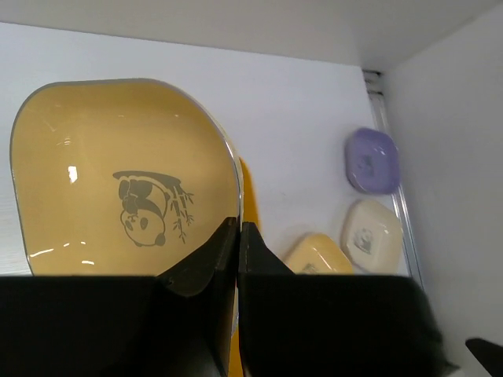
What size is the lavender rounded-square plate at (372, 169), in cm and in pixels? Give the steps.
Actual size ≈ 14.5 cm
Opposite edges: (372, 129), (372, 193)
Size in the image = 193 − 129 = 64 px
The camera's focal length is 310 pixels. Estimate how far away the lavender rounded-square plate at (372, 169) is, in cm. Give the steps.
Distance from the camera = focal length × actual size ÷ size in the image = 310 × 14.5 ÷ 64 = 70.2 cm
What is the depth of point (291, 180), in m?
0.589
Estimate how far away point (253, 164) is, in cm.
55.8
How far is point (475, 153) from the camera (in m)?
0.633
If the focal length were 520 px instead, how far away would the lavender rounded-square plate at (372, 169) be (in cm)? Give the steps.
Distance from the camera = focal length × actual size ÷ size in the image = 520 × 14.5 ÷ 64 = 117.8 cm
